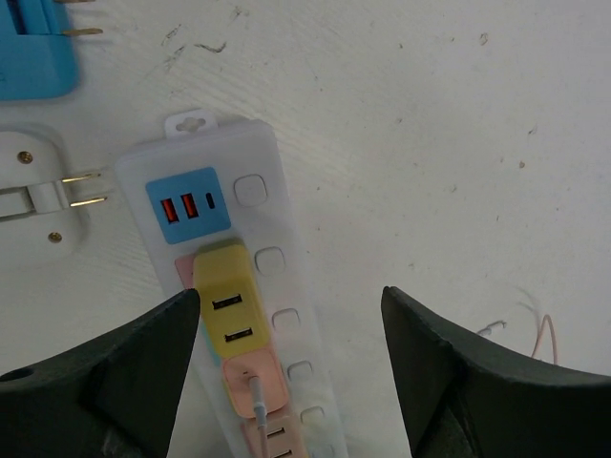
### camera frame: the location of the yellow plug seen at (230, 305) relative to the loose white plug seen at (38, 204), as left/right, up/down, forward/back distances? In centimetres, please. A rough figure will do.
9 centimetres to the right / 5 centimetres down / 1 centimetre back

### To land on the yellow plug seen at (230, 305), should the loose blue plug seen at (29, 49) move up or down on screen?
down

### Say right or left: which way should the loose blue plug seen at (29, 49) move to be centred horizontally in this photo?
right

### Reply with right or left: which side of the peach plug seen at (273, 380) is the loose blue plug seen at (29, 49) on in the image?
left

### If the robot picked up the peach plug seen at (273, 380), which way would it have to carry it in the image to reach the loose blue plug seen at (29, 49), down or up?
up

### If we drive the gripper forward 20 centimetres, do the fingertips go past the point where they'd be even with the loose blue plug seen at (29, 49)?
yes

